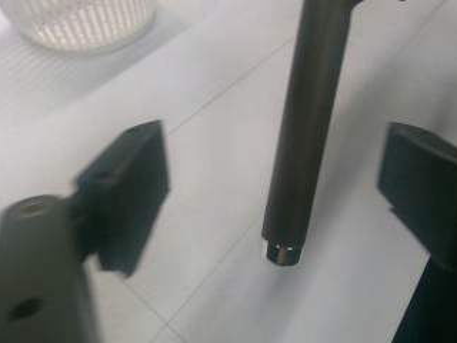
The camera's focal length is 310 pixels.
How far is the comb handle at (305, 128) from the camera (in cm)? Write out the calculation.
Physical size: about 1.8 cm
Edges: (281, 123), (327, 134)
Apparent size = sqrt((327 - 281)^2 + (134 - 123)^2) = 47 px
Distance = focal length * physical size / apparent size = 310 * 1.8 / 47 = 11.9 cm
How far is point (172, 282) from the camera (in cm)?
18.3
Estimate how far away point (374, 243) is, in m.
0.214
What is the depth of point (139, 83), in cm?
25.5
